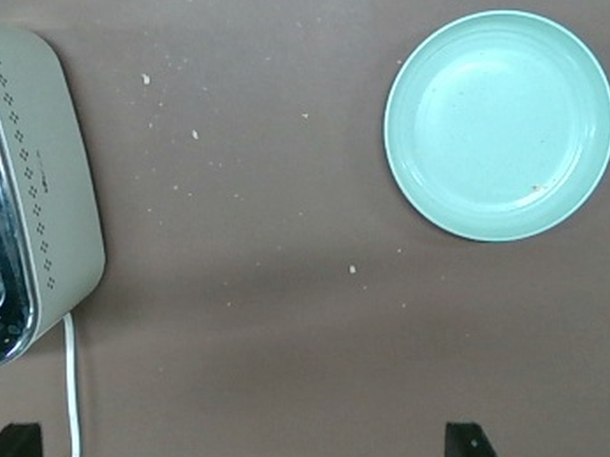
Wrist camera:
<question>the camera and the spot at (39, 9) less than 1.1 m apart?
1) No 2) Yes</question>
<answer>2) Yes</answer>
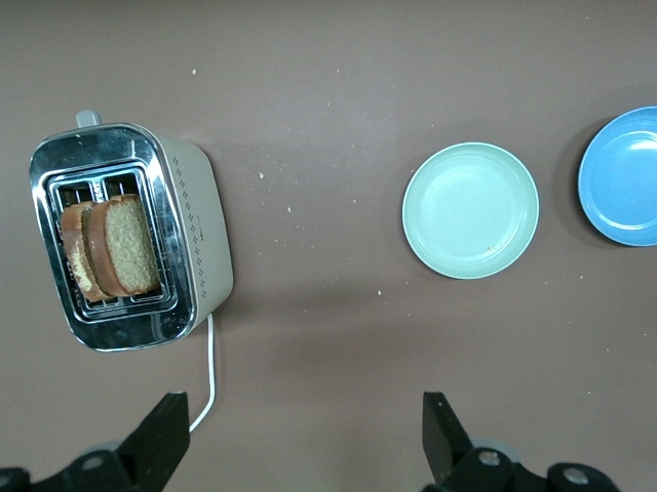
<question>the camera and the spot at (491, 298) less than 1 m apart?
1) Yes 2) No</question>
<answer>1) Yes</answer>
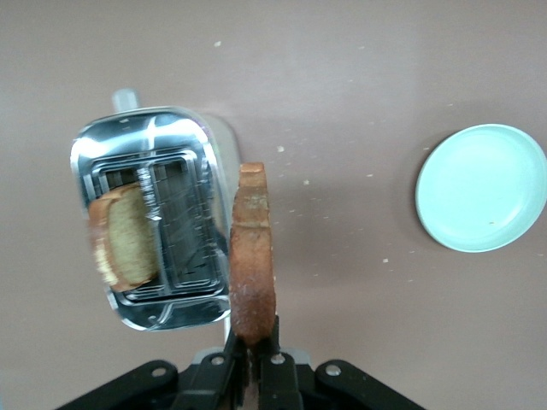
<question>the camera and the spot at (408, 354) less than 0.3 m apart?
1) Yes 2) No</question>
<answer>2) No</answer>
